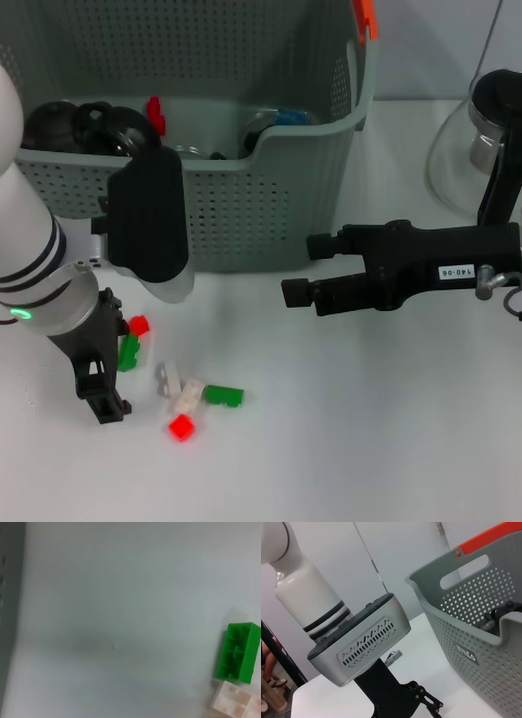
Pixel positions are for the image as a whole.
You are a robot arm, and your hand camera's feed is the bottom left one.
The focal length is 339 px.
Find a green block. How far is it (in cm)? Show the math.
Pixel: (238, 652)
Endpoints: (231, 681), (244, 622)
Apparent size = √((244 − 231)² + (681 − 622)²) = 60 px
Physical size ≈ 3.2 cm
Depth = focal length × physical size / apparent size = 339 × 3.2 / 60 = 18.1 cm
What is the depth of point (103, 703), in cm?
19.6
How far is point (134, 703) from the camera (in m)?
0.194
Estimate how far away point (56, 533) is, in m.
0.213
